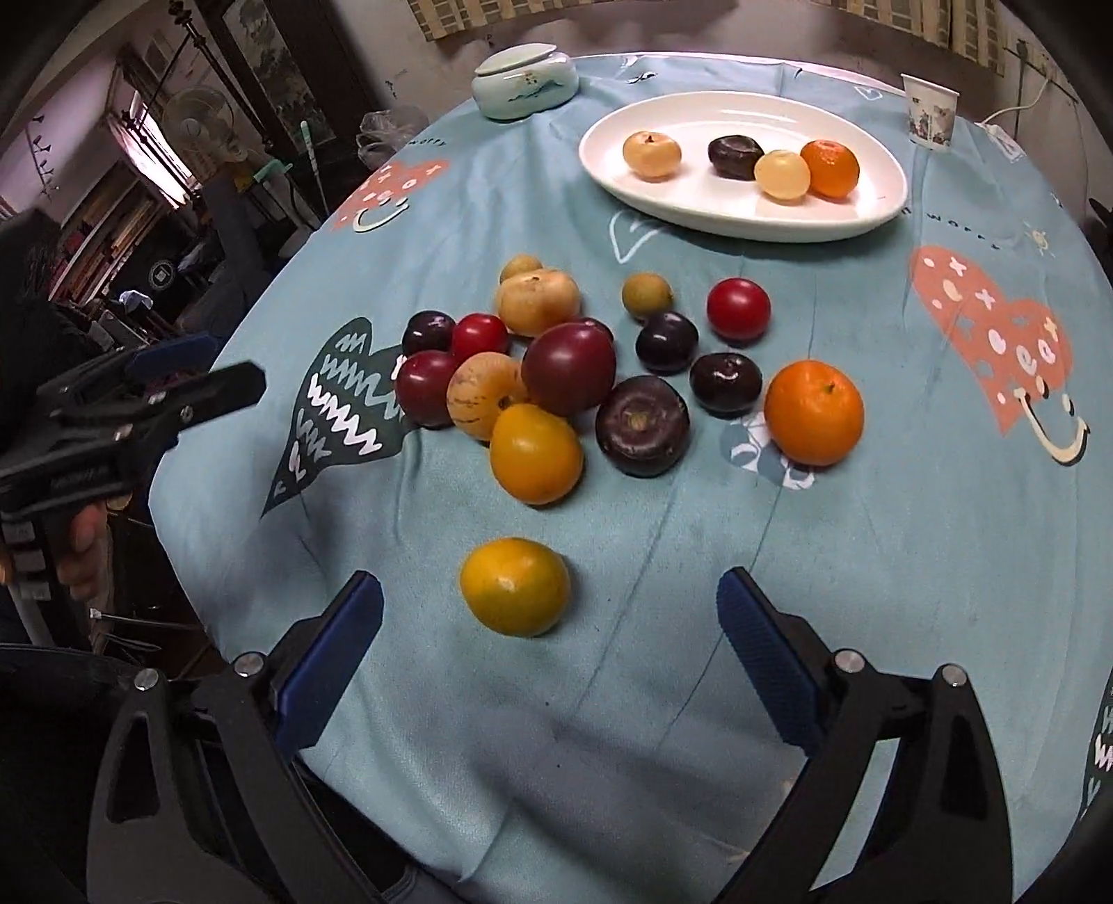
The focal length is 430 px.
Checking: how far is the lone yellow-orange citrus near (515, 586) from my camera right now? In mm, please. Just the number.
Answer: 142
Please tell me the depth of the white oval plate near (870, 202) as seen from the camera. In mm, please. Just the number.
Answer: 198
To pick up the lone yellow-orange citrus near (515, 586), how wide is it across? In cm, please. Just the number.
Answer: 4.1
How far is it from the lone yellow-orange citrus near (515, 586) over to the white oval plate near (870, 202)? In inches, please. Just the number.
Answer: 13.0
